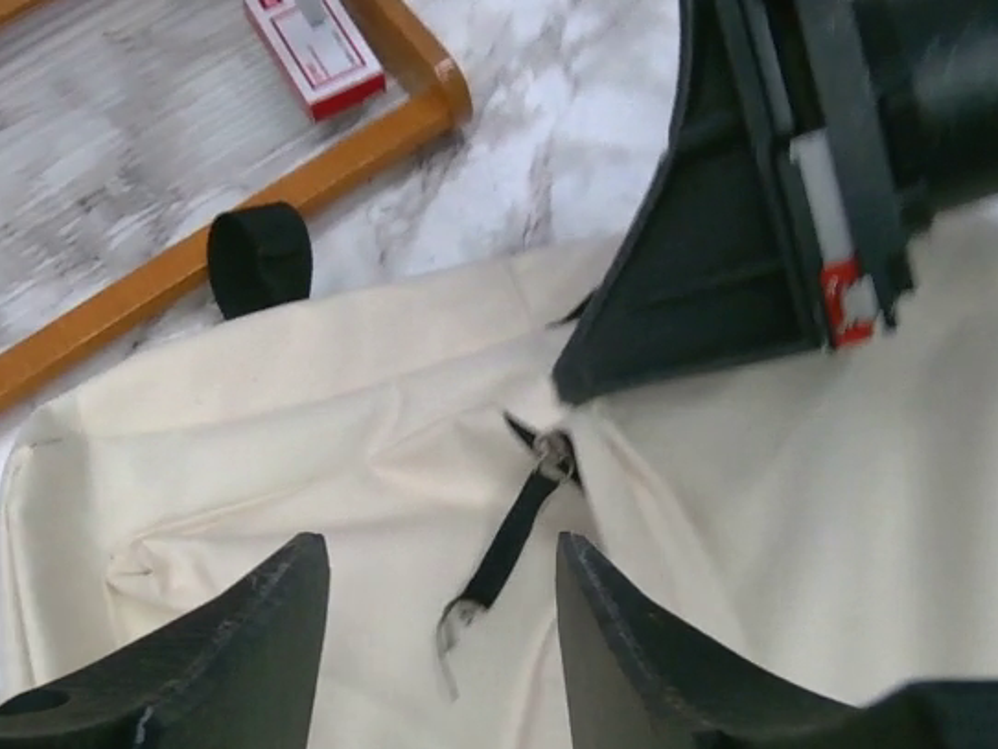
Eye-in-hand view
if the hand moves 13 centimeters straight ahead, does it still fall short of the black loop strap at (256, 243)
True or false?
true
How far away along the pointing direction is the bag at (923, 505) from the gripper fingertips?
About 7.4 centimeters along the axis.
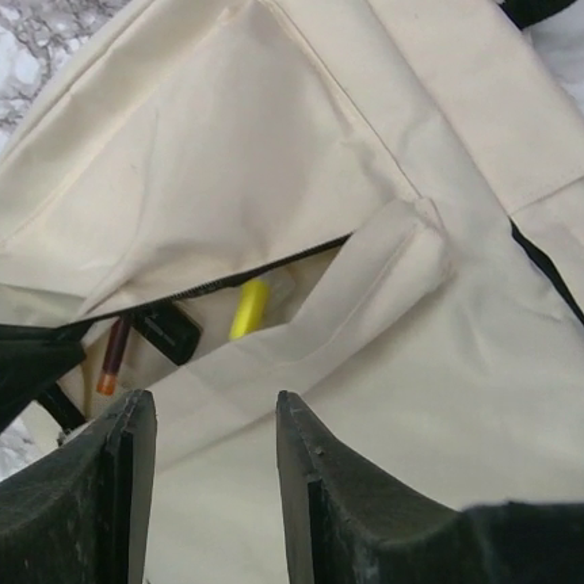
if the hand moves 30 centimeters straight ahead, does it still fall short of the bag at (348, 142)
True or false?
false
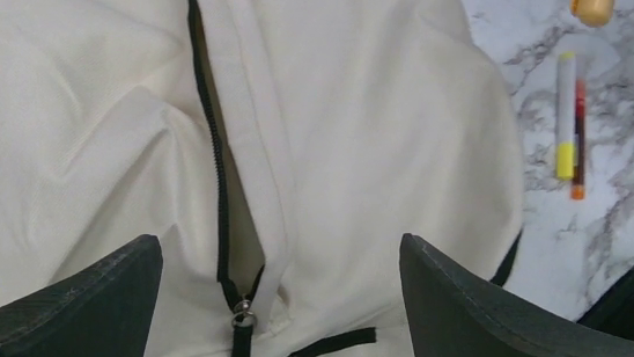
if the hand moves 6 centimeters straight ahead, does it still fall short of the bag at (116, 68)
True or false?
true
